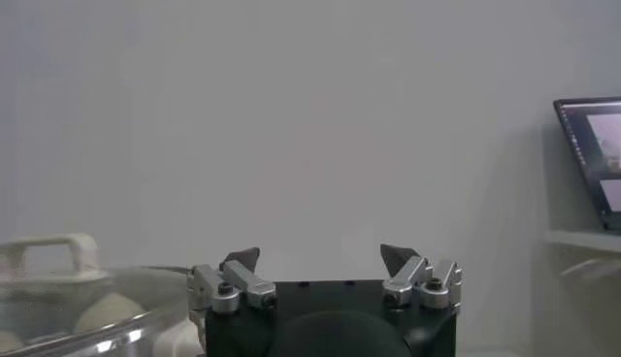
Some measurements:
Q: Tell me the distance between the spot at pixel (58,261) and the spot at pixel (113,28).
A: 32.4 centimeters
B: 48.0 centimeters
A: B: 48.0 centimeters
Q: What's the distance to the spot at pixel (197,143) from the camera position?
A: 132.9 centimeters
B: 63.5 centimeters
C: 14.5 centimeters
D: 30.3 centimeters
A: B: 63.5 centimeters
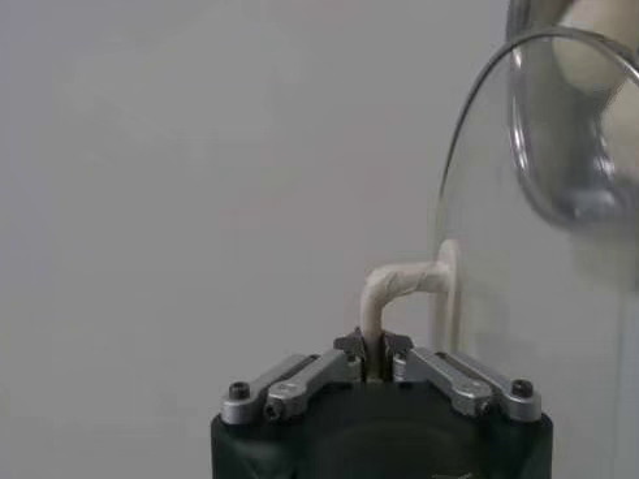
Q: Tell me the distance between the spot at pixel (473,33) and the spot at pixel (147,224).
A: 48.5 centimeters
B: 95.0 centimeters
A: A: 48.5 centimeters
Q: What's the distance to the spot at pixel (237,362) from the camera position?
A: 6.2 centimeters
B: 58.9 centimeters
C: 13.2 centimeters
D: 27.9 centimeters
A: B: 58.9 centimeters
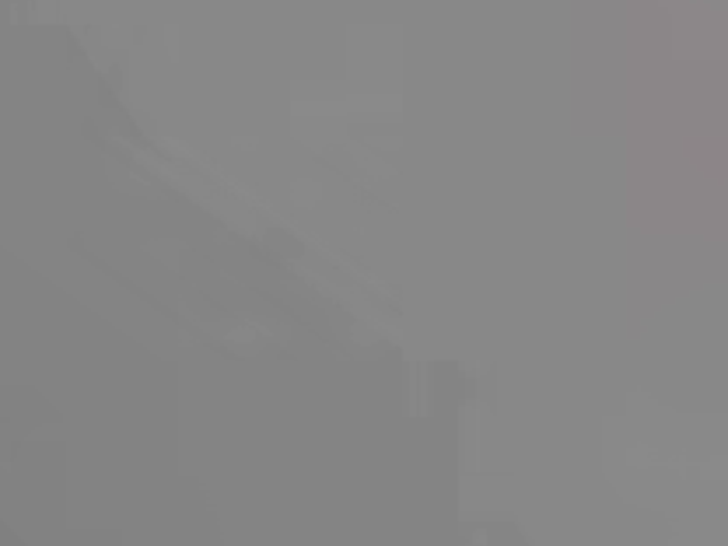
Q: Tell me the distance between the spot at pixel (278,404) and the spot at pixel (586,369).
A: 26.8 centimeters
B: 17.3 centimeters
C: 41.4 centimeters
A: B: 17.3 centimeters
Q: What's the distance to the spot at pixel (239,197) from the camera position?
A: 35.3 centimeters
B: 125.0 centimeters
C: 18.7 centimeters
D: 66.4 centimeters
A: D: 66.4 centimeters
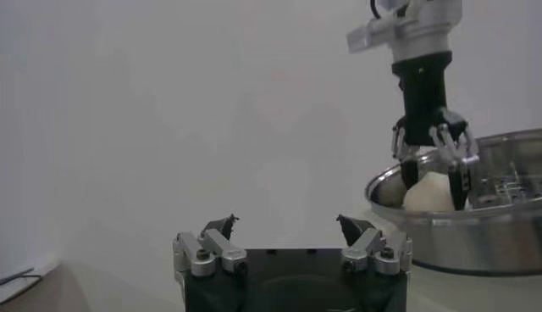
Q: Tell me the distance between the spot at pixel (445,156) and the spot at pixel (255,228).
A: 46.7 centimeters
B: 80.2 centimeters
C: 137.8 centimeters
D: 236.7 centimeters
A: A: 46.7 centimeters
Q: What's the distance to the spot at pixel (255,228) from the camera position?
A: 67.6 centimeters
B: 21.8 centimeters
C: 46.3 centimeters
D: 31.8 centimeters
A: A: 67.6 centimeters
